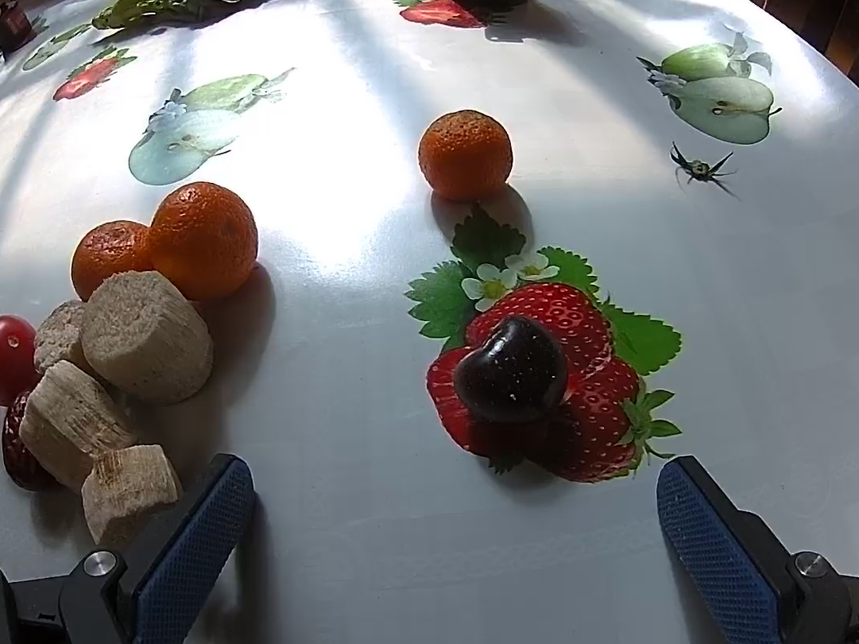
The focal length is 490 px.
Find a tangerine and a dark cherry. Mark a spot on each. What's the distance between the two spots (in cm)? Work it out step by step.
Tangerine: pixel (463, 150), depth ≈ 14.7 cm
Dark cherry: pixel (512, 380), depth ≈ 10.8 cm
Gap across the image ≈ 6.7 cm
Depth gap = 14.7 − 10.8 = 3.9 cm
Total distance = √(gap across the image² + depth gap²) = √(6.7² + 3.9²) = 7.8 cm
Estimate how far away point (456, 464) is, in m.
0.115
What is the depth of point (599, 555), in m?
0.102
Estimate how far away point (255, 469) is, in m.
0.113
